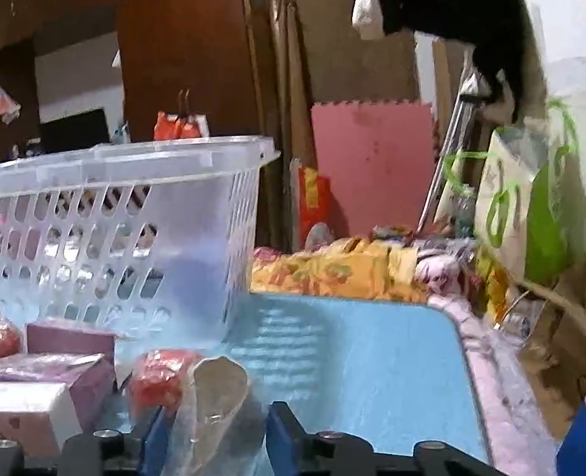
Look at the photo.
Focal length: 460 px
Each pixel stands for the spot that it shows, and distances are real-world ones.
The spot at (50, 354) and the spot at (308, 334) sit about 16.9 cm from each other.
Depth-wise, of the spot at (50, 414) and the spot at (50, 354), the nearer is the spot at (50, 414).
Comparing the spot at (487, 41) with the spot at (308, 334), the nearer to the camera is the spot at (308, 334).
The camera is separated from the spot at (465, 370) by 26.5 cm.
The Euclidean distance from the spot at (363, 119) to the spot at (31, 126) measures 239.2 cm.
